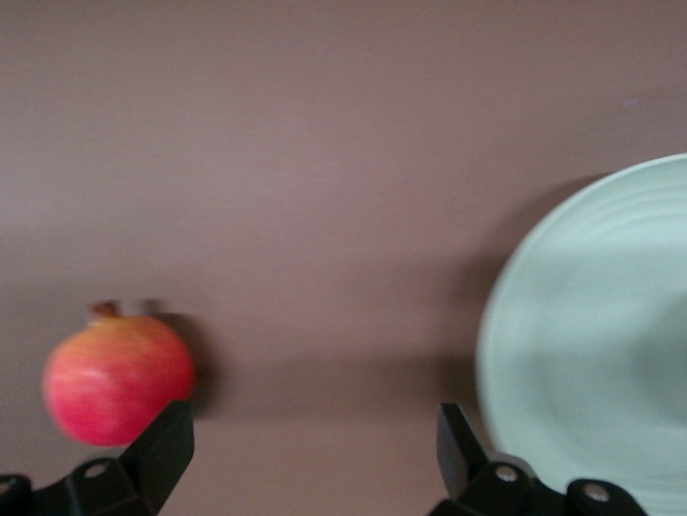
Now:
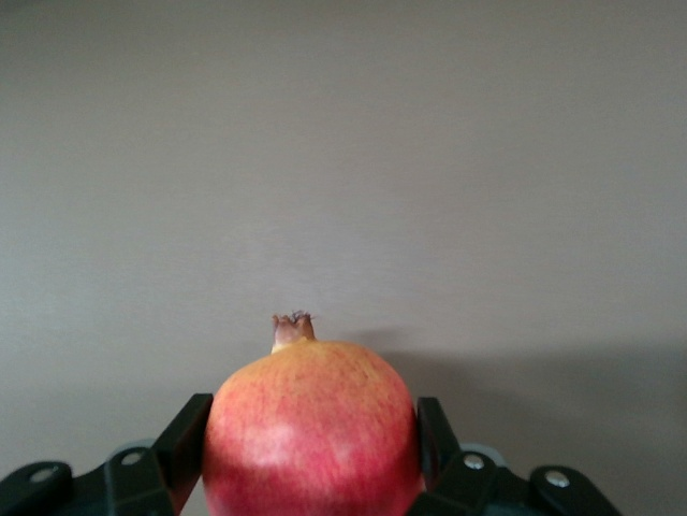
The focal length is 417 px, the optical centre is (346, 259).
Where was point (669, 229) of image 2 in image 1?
[427, 206]
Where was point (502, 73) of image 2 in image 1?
[318, 58]
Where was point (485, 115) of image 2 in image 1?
[302, 96]
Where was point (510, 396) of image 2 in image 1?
[305, 325]
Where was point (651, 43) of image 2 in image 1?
[436, 44]
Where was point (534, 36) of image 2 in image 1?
[346, 24]
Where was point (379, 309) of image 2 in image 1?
[212, 256]
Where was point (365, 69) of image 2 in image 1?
[203, 40]
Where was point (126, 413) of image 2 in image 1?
[16, 331]
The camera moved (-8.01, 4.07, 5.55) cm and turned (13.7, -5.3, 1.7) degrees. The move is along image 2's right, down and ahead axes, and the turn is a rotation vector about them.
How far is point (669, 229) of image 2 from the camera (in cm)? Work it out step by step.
Match in image 1: (427, 206)
Lens distortion: small
Without the rotation = (427, 206) rotated by (-13.7, 5.3, -1.7) degrees = (468, 303)
Shift in x = 468 - 669 = -201 px
Pixels from centre = 468 - 346 = 122 px
Depth = (focal length * move right - pixels from centre * move ahead) / shift = (417 * (-8.01) - 122 * 5.55) / (-201) = (-3340.17 - 677.1) / (-201) = -4017.27 / (-201) = 20.0 cm
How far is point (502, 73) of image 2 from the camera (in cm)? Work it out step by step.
Match in image 1: (318, 58)
Lens distortion: small
Without the rotation = (318, 58) rotated by (-13.7, 5.3, -1.7) degrees = (353, 171)
Shift in x = 353 - 502 = -149 px
Pixels from centre = 353 - 346 = 7 px
Depth = (focal length * move right - pixels from centre * move ahead) / shift = (417 * (-8.01) - 7 * 5.55) / (-149) = (-3340.17 - 38.85) / (-149) = -3379.02 / (-149) = 22.7 cm
